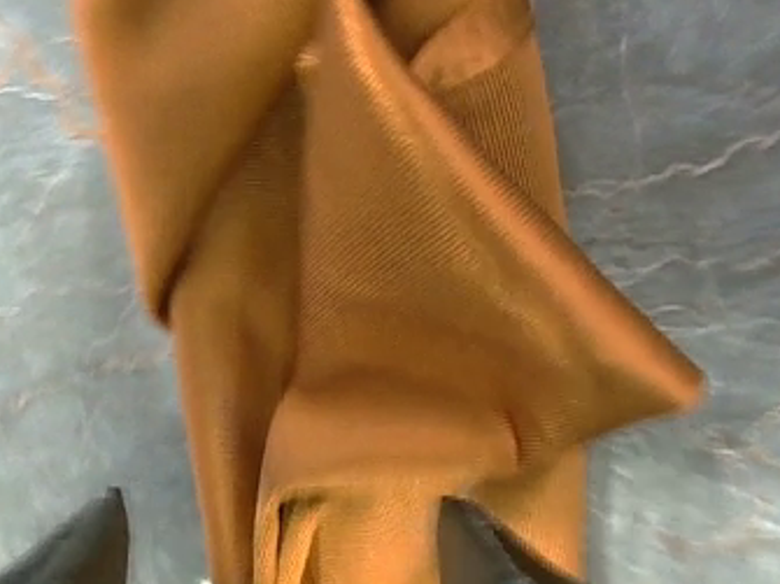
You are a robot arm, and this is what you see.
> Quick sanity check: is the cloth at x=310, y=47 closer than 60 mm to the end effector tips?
No
